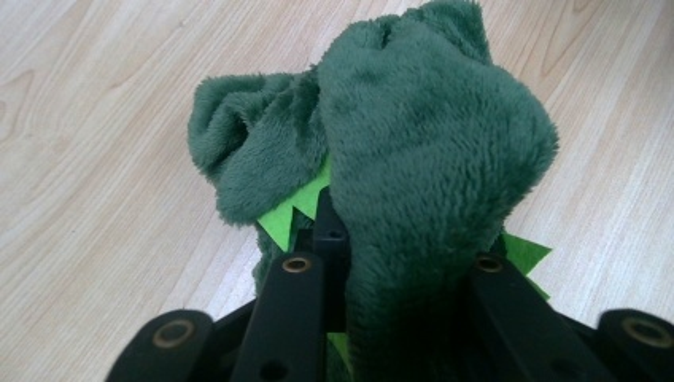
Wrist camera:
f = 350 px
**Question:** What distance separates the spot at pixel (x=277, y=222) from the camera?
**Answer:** 4.0 inches

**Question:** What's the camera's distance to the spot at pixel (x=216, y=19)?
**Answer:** 8.5 inches

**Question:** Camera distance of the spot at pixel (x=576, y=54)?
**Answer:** 8.3 inches

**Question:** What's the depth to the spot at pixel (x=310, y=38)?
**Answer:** 8.4 inches

